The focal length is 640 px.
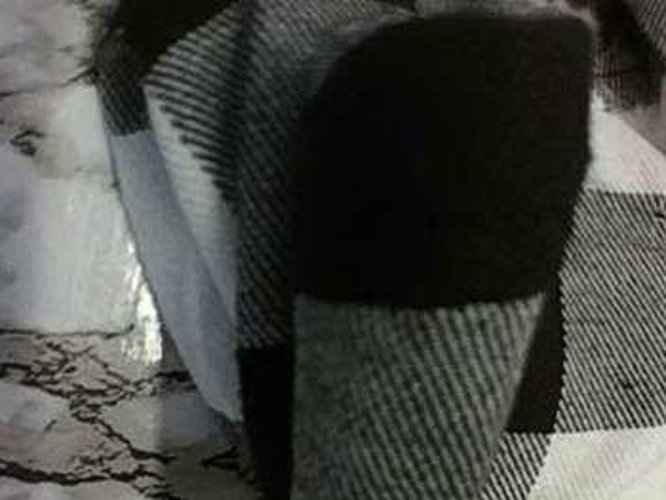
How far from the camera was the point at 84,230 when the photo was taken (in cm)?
8.2

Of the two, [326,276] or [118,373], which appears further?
[118,373]

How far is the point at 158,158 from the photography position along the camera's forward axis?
0.078m

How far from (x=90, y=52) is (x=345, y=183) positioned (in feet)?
0.169

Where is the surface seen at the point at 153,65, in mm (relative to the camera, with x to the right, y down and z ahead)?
(-20, -20, 66)

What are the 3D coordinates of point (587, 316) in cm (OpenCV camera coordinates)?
(3.3, 0.9, 7.9)

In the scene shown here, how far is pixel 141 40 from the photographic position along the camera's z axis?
6.7 centimetres

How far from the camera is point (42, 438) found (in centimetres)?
8.2

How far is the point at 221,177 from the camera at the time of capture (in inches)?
2.48

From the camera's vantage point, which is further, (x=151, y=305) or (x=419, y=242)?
(x=151, y=305)

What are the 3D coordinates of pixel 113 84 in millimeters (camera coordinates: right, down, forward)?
(-29, -21, 79)

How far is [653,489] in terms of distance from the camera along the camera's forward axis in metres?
0.085

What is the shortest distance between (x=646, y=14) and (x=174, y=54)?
0.068 meters

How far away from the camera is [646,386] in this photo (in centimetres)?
8.2

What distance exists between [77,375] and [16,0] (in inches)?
2.03

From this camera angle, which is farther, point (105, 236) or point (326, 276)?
point (105, 236)

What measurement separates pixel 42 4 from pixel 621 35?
85 millimetres

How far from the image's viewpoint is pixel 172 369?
0.089 m

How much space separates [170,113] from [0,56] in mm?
31

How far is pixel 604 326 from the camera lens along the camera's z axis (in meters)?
0.080

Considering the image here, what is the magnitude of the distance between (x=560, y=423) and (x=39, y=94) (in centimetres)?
8.1
